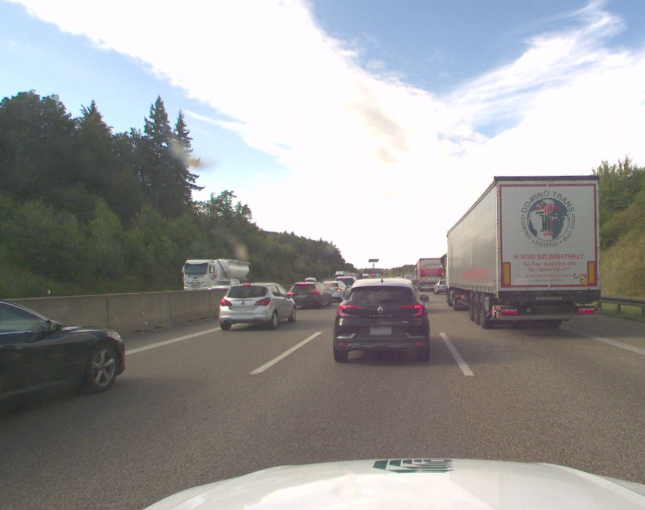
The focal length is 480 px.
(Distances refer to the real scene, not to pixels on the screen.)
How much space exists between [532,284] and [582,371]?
4175mm

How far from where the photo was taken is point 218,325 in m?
17.3

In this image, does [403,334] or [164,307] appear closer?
[403,334]

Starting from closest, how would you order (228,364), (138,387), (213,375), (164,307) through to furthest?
(138,387)
(213,375)
(228,364)
(164,307)

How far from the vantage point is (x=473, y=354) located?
9212 millimetres

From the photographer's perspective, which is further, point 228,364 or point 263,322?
point 263,322

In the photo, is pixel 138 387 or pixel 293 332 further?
pixel 293 332

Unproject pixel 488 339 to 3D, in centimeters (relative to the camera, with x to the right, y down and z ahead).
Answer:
(419, 209, 1140)

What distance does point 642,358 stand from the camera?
7.97 meters

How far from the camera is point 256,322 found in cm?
1501

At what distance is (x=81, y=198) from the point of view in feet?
264

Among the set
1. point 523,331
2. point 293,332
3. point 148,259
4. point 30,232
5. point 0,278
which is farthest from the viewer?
point 148,259

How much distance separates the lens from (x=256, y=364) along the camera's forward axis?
8.98 meters

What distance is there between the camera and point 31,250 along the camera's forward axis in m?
45.5

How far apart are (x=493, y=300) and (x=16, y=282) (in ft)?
135

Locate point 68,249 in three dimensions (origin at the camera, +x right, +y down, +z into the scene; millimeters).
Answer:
(-22817, -377, 49786)

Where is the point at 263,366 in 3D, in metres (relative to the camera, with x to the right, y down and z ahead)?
(-0.96, 1.96, 8.78)

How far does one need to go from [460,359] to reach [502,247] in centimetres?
380

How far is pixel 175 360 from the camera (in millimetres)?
9872

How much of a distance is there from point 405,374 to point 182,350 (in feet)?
19.6

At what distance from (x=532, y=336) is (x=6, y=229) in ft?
152

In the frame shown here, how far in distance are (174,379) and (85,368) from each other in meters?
1.33

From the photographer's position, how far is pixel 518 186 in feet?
36.7
